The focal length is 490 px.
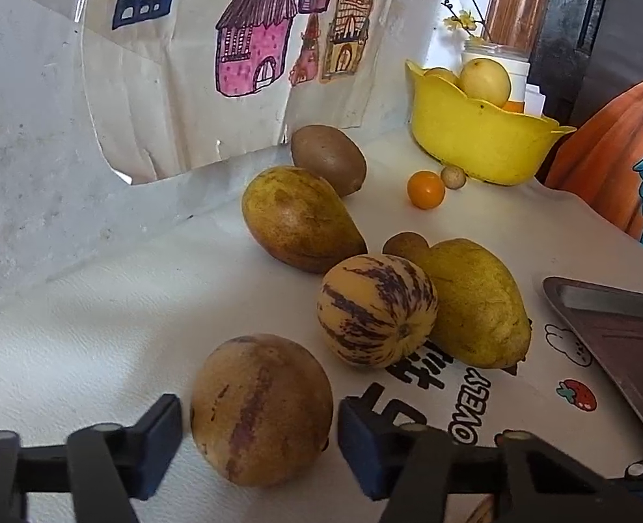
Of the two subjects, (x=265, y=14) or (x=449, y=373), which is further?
(x=265, y=14)

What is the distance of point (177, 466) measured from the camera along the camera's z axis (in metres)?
0.147

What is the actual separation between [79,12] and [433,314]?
0.650 feet

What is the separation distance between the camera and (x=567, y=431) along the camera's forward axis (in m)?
0.218

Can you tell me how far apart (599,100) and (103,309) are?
901mm

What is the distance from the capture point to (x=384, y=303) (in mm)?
194

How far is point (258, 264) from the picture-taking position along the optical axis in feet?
0.888

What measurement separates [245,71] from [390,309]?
0.591ft

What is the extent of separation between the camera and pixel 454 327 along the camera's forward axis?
0.728 ft

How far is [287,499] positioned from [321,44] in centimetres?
32.5

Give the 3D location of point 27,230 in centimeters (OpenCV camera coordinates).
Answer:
(-13.0, -1.5, 18.6)

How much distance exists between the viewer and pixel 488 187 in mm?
548

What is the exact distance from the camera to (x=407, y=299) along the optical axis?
19.8cm

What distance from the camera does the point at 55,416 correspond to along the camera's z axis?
145mm

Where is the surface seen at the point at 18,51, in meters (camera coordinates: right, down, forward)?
(-0.112, -0.083, 0.145)

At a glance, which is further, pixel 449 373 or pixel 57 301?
pixel 449 373

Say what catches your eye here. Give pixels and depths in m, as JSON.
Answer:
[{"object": "yellow bowl", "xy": [483, 138], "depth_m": 0.499}, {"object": "brown striped melon", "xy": [261, 411], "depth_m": 0.135}, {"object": "white table mat", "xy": [47, 359], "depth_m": 0.164}]

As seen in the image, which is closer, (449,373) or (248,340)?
(248,340)
